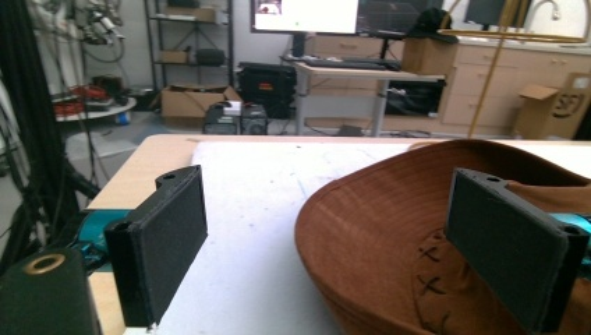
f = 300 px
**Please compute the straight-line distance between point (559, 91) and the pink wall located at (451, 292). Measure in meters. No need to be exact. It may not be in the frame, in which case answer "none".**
none

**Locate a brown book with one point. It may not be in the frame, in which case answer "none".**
none

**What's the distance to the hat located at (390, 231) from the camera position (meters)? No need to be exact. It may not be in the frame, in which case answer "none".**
About 0.3 metres from the camera.

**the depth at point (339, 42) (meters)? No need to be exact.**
Somewhere near 2.6 metres.

